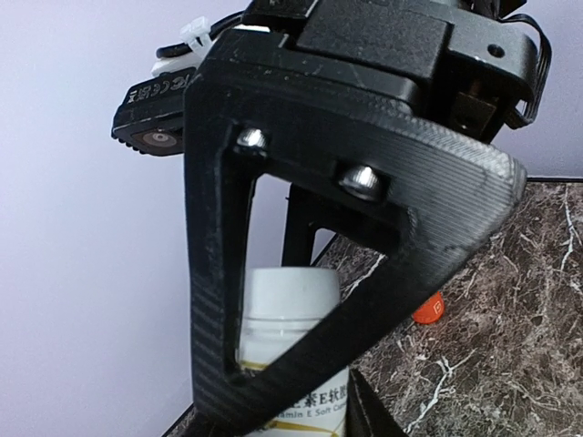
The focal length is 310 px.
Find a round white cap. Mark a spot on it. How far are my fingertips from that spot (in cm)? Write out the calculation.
Where the fingertips would meet: at (291, 385), depth ≈ 9.2 cm
Round white cap: at (280, 293), depth ≈ 8.0 cm
Ahead = object depth - fingertip depth = 8.0 - 9.2 = -1.2 cm
Right of the fingertips ≈ -0.3 cm
Down from the fingertips ≈ -3.5 cm
Straight-line distance = sqrt(ahead^2 + right^2 + down^2) = sqrt((-1.2)^2 + (-0.3)^2 + (-3.5)^2) = 3.7 cm
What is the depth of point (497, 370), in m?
0.291
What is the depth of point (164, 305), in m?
0.532
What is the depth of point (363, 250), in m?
0.623
